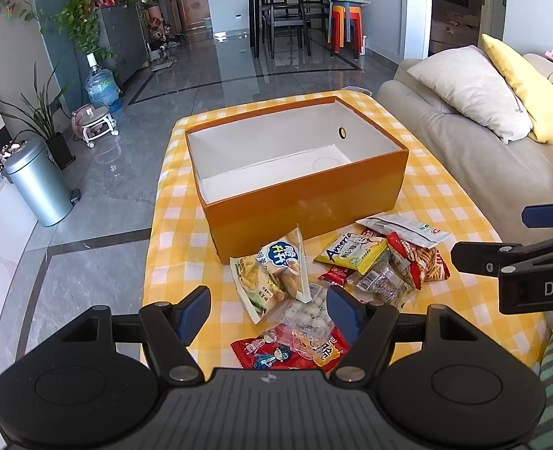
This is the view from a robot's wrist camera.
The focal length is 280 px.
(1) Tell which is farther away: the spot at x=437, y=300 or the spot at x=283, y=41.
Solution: spot at x=283, y=41
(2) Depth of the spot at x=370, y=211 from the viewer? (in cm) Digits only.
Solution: 42.4
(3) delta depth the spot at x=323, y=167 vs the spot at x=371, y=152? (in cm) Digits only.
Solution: 7.2
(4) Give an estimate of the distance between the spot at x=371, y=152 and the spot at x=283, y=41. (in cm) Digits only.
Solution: 345.1
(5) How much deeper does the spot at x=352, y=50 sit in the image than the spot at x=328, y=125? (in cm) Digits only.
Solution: 201.0
